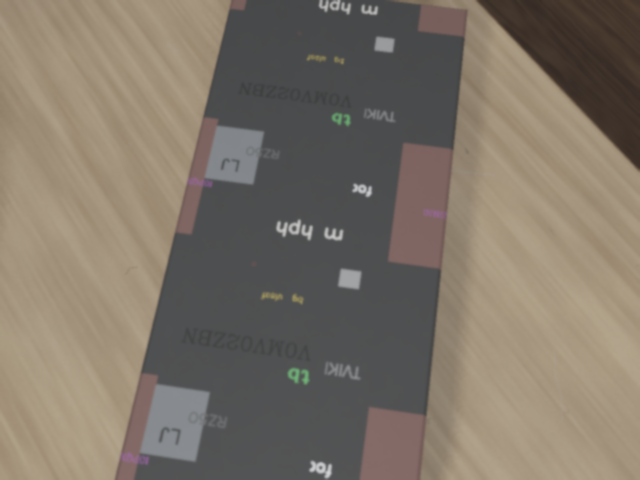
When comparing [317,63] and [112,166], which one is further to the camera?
[112,166]

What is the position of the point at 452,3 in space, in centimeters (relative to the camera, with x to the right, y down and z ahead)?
(5.3, -9.5, 34.3)

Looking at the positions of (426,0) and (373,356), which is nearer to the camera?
(373,356)

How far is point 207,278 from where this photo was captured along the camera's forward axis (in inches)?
7.59

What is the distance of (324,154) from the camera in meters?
0.206

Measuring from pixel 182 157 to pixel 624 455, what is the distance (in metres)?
0.183

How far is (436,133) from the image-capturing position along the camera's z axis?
0.208 m

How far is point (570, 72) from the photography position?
2.780 feet

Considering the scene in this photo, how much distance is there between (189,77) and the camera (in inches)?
12.96

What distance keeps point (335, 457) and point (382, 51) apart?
0.103m

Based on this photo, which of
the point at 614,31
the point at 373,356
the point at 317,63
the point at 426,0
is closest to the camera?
the point at 373,356

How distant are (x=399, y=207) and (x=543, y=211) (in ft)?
0.399

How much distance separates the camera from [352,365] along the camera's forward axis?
0.184m

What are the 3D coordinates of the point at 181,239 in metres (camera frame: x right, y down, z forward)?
(-0.032, 0.000, 0.197)

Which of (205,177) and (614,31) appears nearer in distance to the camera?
(205,177)

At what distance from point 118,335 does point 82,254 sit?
0.034m

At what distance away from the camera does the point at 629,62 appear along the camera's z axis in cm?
76.3

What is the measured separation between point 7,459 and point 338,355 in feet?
0.462

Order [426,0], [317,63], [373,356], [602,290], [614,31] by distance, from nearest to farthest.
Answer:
1. [373,356]
2. [317,63]
3. [602,290]
4. [426,0]
5. [614,31]

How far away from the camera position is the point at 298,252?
195 millimetres

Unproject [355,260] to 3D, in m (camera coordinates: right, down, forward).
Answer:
(0.008, 0.005, 0.194)

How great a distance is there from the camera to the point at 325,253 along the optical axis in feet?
0.640

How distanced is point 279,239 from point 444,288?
11.1 centimetres
